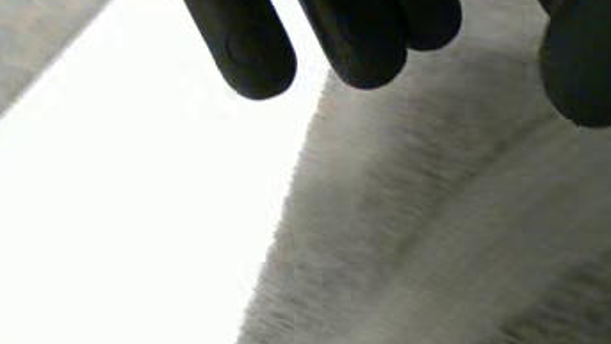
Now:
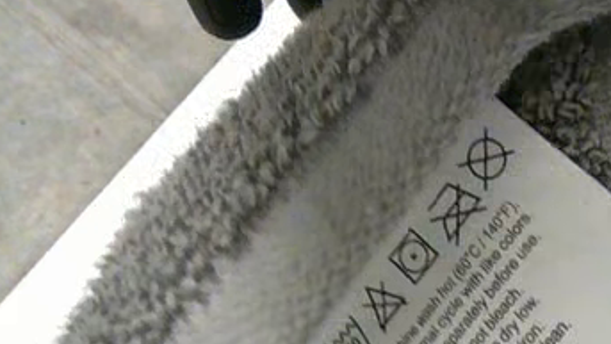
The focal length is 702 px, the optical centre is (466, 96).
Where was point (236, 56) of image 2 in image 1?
[70, 57]
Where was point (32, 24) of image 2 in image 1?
out of view
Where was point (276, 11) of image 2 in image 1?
[113, 12]
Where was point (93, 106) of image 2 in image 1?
out of view
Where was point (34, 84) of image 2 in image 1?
out of view
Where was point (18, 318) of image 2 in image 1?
out of view
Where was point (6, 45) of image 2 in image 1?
out of view
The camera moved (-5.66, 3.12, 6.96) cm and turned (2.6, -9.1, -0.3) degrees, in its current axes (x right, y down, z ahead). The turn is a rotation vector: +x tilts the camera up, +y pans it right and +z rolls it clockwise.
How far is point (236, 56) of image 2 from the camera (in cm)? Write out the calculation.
Match in image 1: (70, 57)
Lens distortion: small
Without the rotation = (70, 57) rotated by (-2.6, 9.1, 0.3) degrees = (207, 89)
Parallax in y = 89 − 56 = 33 px
Pixels from centre = 89 − 96 = -7 px
Depth = (focal length × move down − pixels from centre × move ahead) ÷ parallax = (702 × 3.12 − (-7) × 6.96) ÷ 33 = (2190.24 − (-48.72)) ÷ 33 = 2238.96 ÷ 33 = 67.8 cm
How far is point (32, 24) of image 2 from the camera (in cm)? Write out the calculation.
Match in image 1: out of view, so can't triangulate
Estimated depth ≈ 60.3 cm
